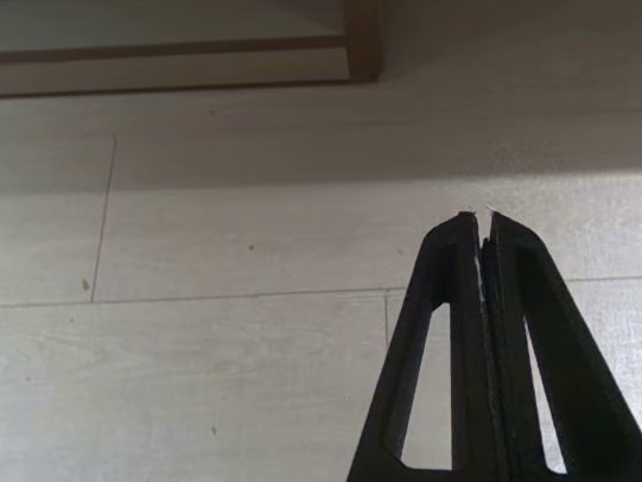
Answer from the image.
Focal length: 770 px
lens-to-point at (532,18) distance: 87 cm
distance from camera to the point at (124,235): 81 cm
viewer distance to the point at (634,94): 82 cm
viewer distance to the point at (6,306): 79 cm
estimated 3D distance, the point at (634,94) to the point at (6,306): 69 cm
